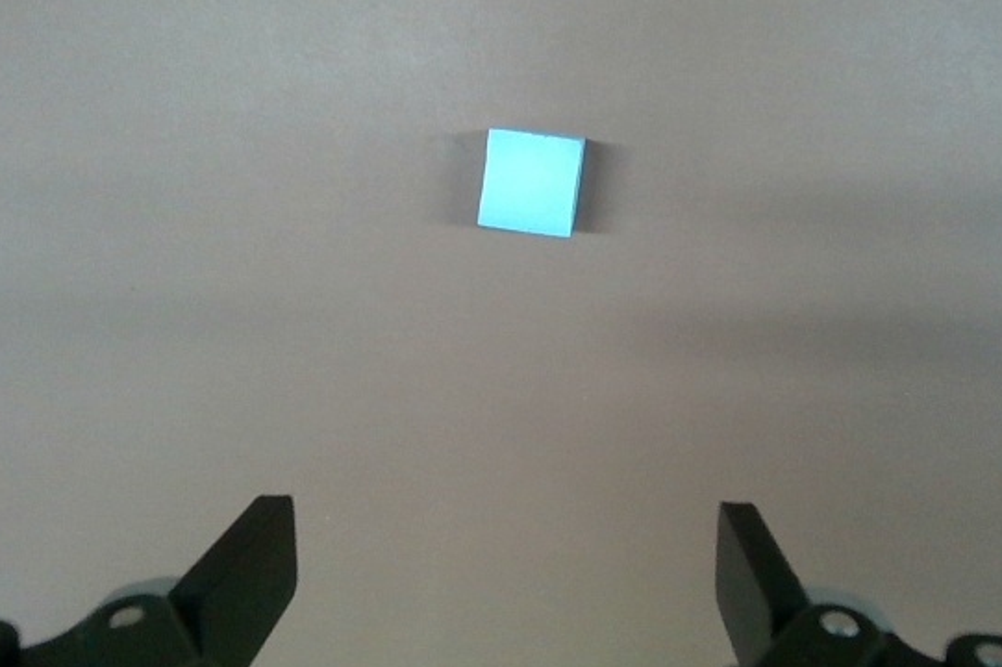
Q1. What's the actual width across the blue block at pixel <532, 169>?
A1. 2.3 in

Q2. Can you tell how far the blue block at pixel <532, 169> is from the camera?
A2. 17.5 in

